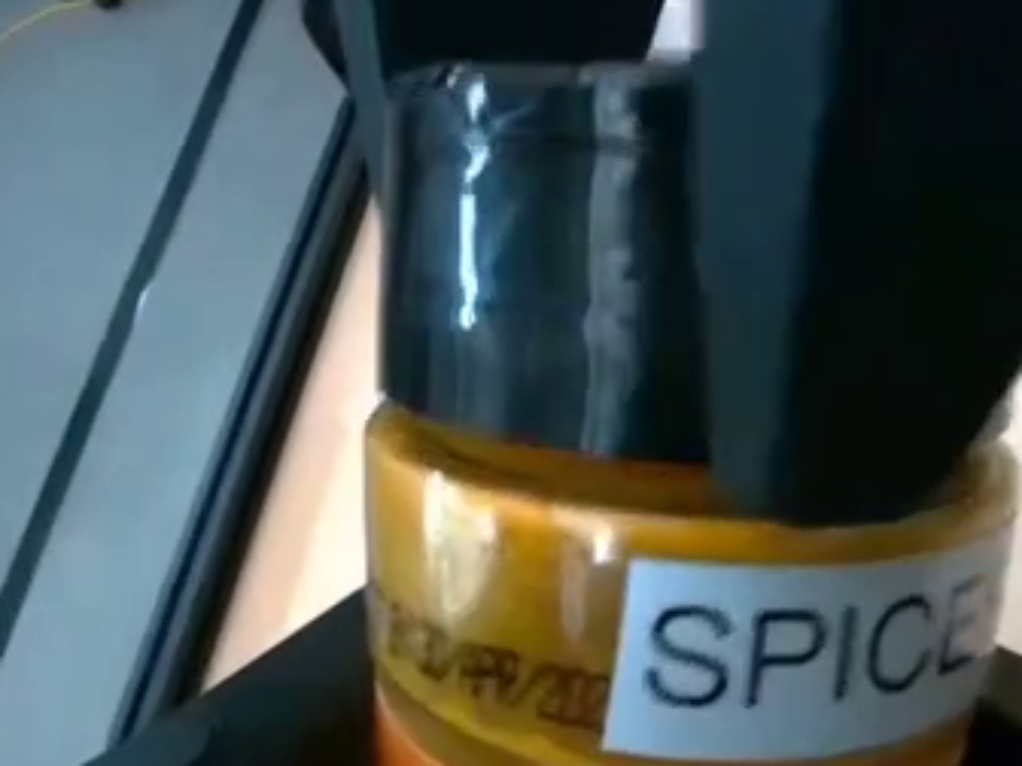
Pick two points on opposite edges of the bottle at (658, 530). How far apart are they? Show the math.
Actual size ≈ 4.1 cm
Endpoints: (369, 530), (1008, 530)
Size in the image = 1008 - 369 = 639 px
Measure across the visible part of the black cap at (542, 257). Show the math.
Actual size ≈ 2.2 cm
Endpoints: (542, 68), (542, 445)
Size in the image = 445 - 68 = 377 px
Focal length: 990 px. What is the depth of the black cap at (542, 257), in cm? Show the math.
Distance from the camera = focal length * actual size / size in the image = 990 * 2.2 / 377 = 5.8 cm
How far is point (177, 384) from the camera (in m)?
2.002
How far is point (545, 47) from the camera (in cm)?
8.6
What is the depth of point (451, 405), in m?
0.063
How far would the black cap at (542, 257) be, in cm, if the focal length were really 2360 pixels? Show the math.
Distance from the camera = focal length * actual size / size in the image = 2360 * 2.2 / 377 = 13.8 cm
